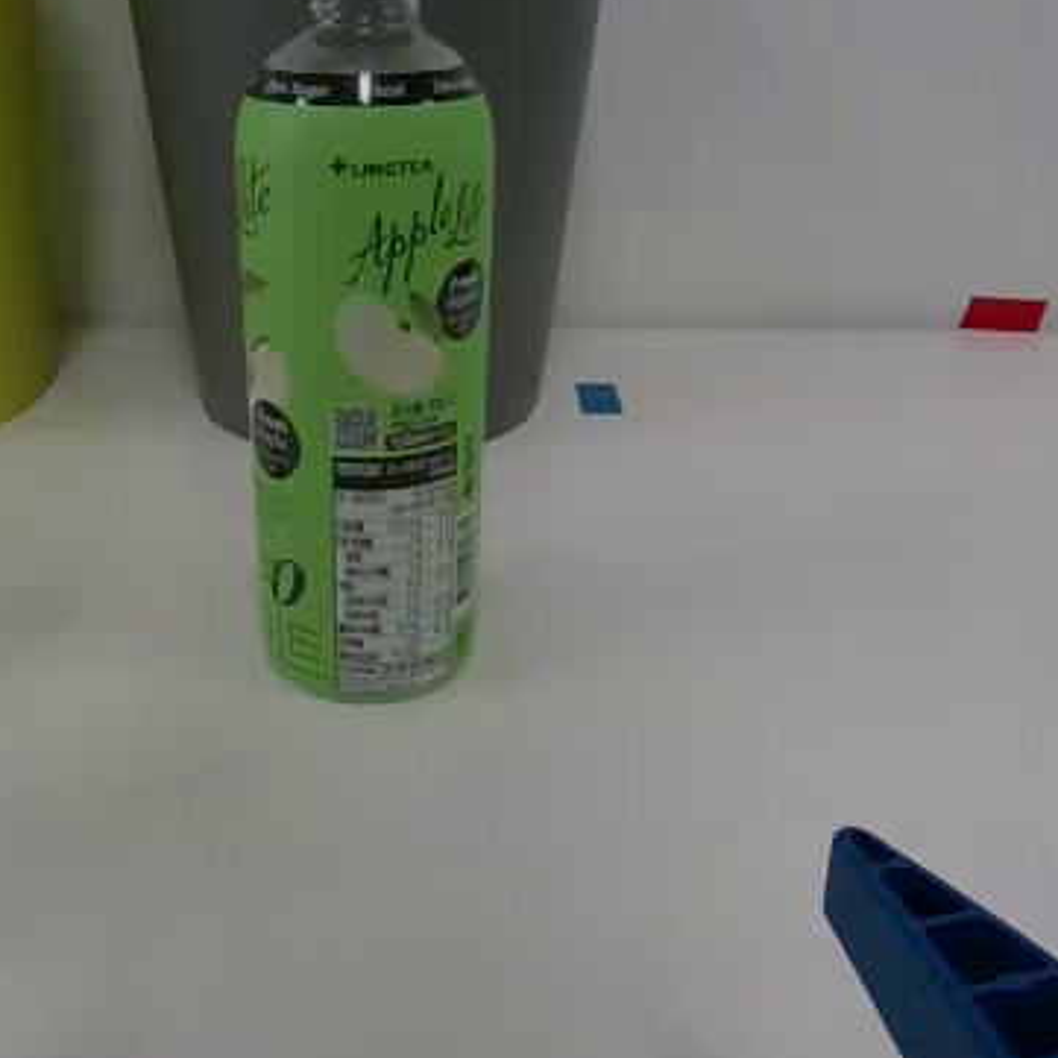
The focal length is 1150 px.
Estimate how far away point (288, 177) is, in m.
0.263
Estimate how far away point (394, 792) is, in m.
0.303
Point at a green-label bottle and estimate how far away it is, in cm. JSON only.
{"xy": [364, 177], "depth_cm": 26.0}
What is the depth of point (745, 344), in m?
0.616
